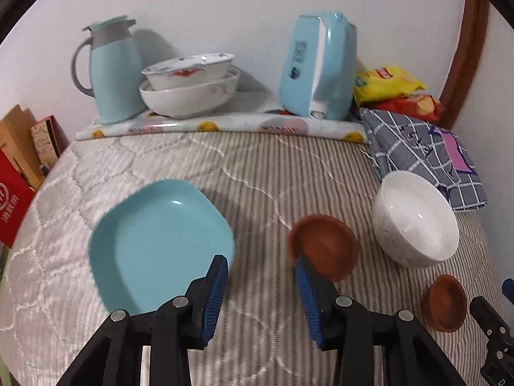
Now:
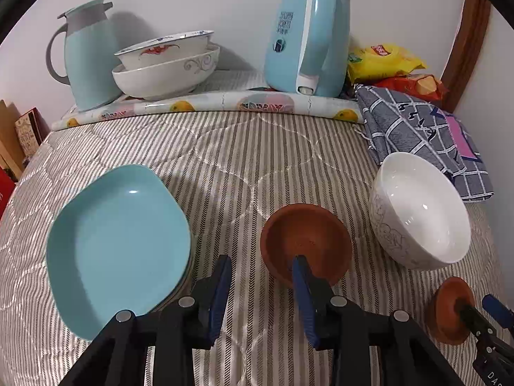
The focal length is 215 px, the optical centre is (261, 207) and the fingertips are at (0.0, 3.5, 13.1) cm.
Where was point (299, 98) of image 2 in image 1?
[312, 122]
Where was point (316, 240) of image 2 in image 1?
[329, 245]
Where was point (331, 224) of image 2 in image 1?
[341, 231]
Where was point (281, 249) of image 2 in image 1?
[301, 252]
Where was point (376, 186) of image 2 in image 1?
[378, 200]
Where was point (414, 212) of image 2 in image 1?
[410, 222]
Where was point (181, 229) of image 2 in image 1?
[225, 235]
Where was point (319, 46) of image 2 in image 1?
[331, 74]
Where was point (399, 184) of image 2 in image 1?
[397, 198]
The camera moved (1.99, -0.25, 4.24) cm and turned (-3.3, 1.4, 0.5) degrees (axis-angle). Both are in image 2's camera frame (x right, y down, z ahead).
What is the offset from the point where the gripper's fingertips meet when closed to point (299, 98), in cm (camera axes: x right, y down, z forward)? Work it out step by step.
Match in image 1: (312, 122)
Lens distortion: too large to triangulate
Estimated depth: about 27.6 cm
Right of the camera: about 5.3 cm
Down from the camera: about -15.5 cm
Offset = (right, down, depth) - fingertips = (5.3, -15.5, 27.6) - (0.0, 3.5, 13.1) = (5.3, -19.0, 14.5) cm
If I closed now, would that point be between the fingertips? no
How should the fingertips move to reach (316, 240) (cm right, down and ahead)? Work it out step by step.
Match in image 1: (329, 245)
Lens distortion: small
Without the rotation = (329, 245) rotated by (3.3, -1.4, -0.5) degrees = (323, 232)
Parallax in y = 232 - 240 = -8 px, too small to triangulate
Estimated depth: about 17.8 cm
Right of the camera: about 4.7 cm
Down from the camera: about 2.9 cm
Offset = (right, down, depth) - fingertips = (4.7, 2.9, 17.8) - (0.0, 3.5, 13.1) = (4.7, -0.6, 4.7) cm
If I closed now, would that point be between the fingertips? no
